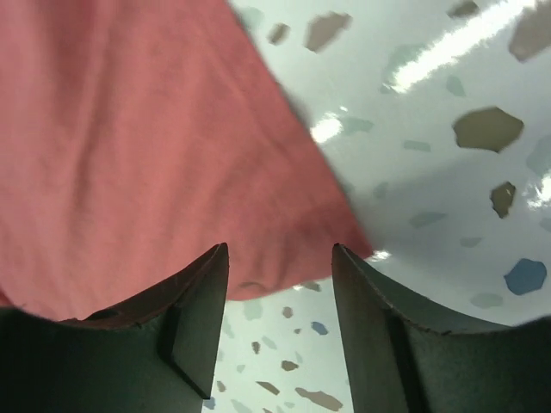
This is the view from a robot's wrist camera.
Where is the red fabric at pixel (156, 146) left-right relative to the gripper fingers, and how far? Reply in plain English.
For the red fabric at pixel (156, 146): 78 mm to the left.

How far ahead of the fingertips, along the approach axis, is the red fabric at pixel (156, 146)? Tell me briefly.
86 mm.

